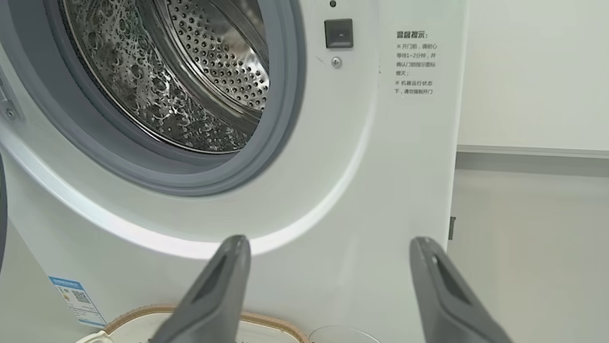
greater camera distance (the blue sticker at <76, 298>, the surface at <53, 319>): surface at <53, 319>
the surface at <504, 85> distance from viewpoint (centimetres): 86.8
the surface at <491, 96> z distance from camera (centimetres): 88.6
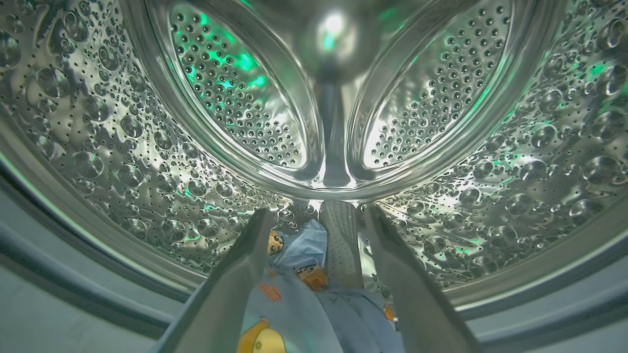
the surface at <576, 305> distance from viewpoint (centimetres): 15.9
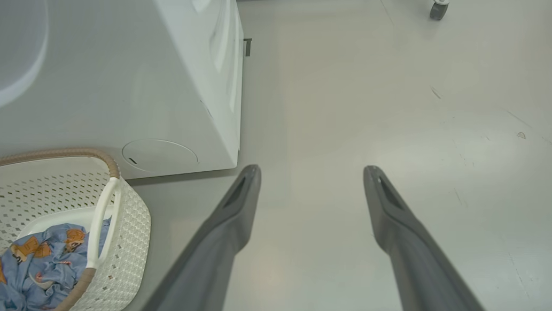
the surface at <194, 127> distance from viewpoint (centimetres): 37.5
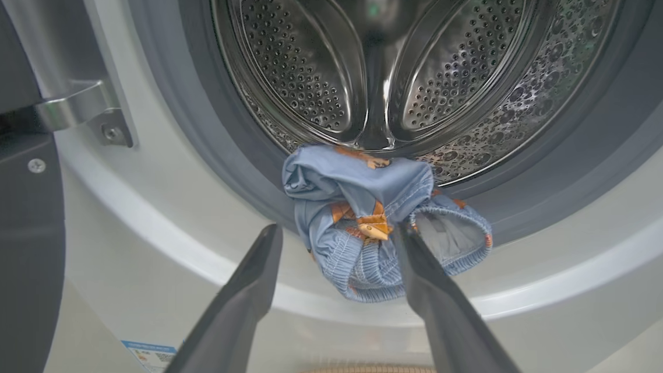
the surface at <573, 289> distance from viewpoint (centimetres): 20.7
